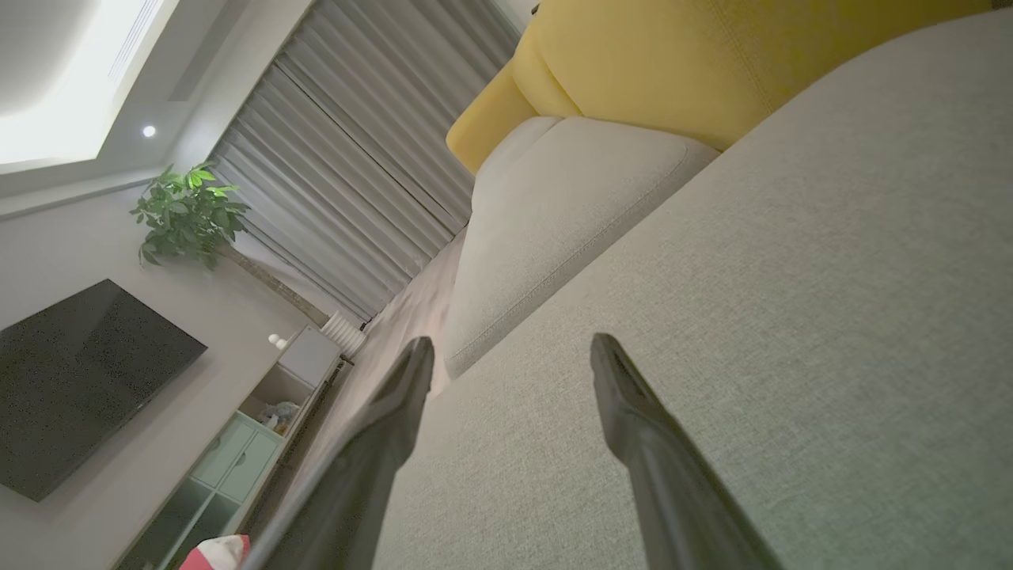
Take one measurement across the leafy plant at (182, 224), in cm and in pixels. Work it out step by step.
True size ≈ 78.3 cm
Edges: (150, 263), (219, 181)
Size in pixels = √((219 - 150)² + (263 - 181)²) = 107 px
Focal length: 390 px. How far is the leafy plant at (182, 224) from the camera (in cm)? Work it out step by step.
Depth = focal length · true size / size in pixels = 390 · 78.3 / 107 = 285.4 cm
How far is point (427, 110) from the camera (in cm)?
324.6
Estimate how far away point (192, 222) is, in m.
2.745
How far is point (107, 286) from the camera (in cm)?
227.8
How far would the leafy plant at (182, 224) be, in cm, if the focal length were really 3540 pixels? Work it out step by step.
Depth = focal length · true size / size in pixels = 3540 · 78.3 / 107 = 2590.5 cm
